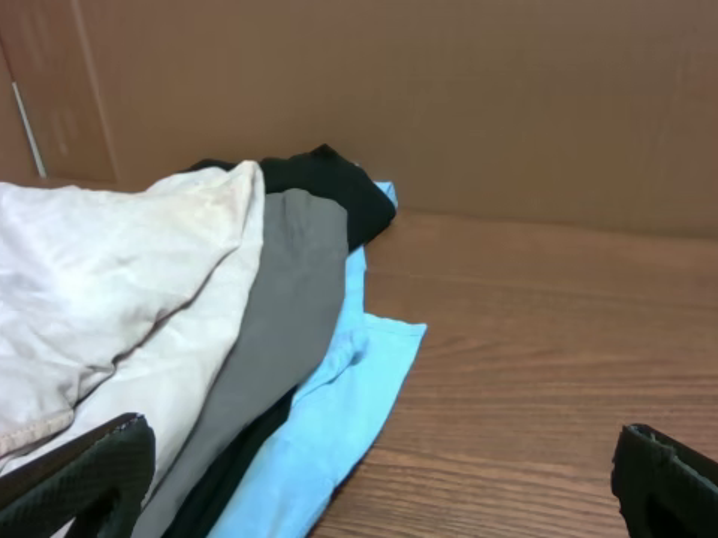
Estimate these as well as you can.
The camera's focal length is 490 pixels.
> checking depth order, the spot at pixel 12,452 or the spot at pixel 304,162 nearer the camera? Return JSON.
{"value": "spot at pixel 12,452"}
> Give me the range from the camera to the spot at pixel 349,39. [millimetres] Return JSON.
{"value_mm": 538}
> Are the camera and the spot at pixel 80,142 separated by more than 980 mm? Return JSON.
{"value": false}
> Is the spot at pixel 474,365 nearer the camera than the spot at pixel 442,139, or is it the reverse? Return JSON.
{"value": "spot at pixel 474,365"}
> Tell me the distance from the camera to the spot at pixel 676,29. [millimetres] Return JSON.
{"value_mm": 484}
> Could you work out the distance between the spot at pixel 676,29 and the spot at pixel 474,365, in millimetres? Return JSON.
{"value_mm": 422}
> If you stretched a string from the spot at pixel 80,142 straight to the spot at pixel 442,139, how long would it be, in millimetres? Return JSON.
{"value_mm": 470}
